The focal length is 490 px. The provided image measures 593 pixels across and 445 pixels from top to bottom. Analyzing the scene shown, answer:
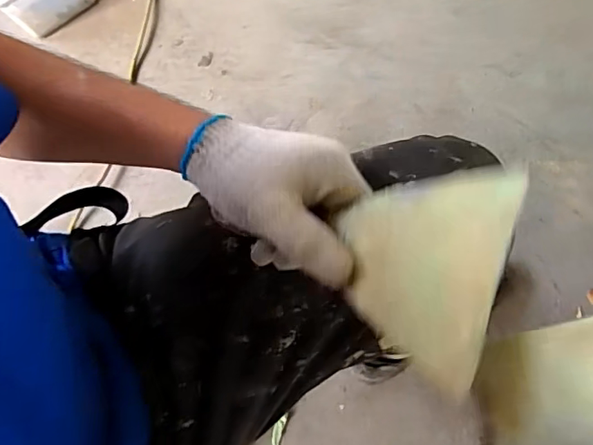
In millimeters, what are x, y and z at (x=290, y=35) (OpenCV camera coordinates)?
(-10, -372, 953)

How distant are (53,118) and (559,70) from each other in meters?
0.84

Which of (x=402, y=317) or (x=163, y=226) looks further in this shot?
(x=163, y=226)

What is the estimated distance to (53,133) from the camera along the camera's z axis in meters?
0.36

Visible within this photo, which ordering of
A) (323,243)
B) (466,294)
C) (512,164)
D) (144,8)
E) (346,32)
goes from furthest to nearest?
(144,8)
(346,32)
(512,164)
(323,243)
(466,294)

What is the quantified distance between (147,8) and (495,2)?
72.0cm

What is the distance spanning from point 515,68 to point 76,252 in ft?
2.53

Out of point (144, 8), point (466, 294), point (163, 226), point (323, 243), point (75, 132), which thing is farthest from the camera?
point (144, 8)

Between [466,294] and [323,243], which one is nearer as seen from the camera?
[466,294]

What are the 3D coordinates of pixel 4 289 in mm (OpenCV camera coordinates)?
(-140, 31, 273)

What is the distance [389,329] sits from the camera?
0.819ft

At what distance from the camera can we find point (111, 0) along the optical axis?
106.2 centimetres

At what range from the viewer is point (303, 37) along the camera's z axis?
0.95m

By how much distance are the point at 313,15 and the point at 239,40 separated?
156 mm

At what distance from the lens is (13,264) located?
0.921ft

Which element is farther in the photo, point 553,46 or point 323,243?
point 553,46

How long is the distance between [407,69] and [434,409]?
581 millimetres

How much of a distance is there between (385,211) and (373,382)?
1.784 ft

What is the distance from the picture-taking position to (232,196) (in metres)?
0.29

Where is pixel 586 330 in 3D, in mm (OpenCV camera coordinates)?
(125, 47, 202)

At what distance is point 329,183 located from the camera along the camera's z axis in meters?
0.29

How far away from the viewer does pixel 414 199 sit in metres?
0.28

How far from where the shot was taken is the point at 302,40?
3.116ft
